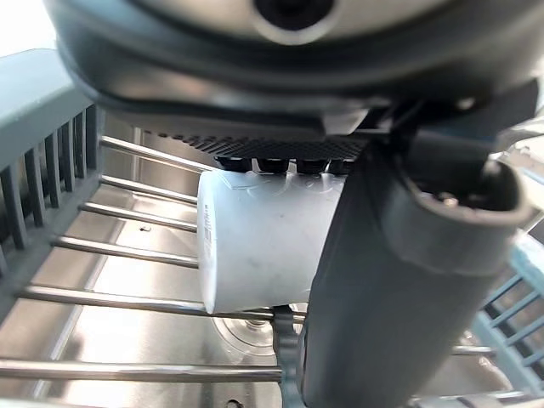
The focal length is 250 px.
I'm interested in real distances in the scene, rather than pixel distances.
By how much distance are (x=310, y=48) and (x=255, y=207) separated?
6.0 centimetres

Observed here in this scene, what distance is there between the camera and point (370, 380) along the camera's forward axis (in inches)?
2.54

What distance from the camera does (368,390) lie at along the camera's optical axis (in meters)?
0.067

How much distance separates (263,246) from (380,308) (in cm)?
4.8

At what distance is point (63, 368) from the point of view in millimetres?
101

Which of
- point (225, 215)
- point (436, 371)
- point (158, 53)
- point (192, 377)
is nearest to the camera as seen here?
point (158, 53)

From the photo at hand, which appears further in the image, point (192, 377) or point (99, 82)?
point (192, 377)

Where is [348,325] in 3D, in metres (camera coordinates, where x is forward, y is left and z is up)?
(0.062, -0.016, -0.026)

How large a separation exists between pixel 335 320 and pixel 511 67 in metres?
0.061

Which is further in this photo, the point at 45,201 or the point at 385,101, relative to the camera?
the point at 45,201

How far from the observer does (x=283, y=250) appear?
0.093m

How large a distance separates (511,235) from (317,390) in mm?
68

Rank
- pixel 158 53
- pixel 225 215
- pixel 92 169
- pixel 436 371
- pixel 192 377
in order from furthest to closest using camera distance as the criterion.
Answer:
pixel 92 169 → pixel 192 377 → pixel 225 215 → pixel 436 371 → pixel 158 53

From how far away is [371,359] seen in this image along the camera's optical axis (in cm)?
6.2

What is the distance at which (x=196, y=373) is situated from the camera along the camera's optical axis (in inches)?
4.50

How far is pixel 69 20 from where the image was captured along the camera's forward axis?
38 mm

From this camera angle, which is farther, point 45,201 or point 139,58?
point 45,201

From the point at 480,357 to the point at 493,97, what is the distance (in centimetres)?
25.6

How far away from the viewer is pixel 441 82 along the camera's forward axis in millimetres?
41

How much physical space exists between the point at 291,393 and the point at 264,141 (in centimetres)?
10.2

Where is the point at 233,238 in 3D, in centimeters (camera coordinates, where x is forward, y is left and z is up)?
(9.0, 1.8, -0.8)

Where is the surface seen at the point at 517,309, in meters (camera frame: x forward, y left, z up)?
(0.210, -0.193, -0.077)

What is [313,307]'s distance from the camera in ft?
0.248
